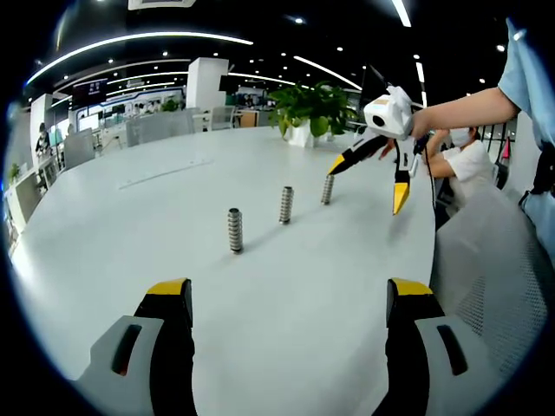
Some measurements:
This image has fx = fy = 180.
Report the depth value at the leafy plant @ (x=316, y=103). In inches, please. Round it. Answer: 24 in
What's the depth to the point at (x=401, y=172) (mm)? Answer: 240 mm
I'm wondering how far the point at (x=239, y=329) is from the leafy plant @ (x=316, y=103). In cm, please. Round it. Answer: 70 cm
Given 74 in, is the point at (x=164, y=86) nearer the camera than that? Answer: no
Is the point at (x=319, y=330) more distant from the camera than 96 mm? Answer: yes
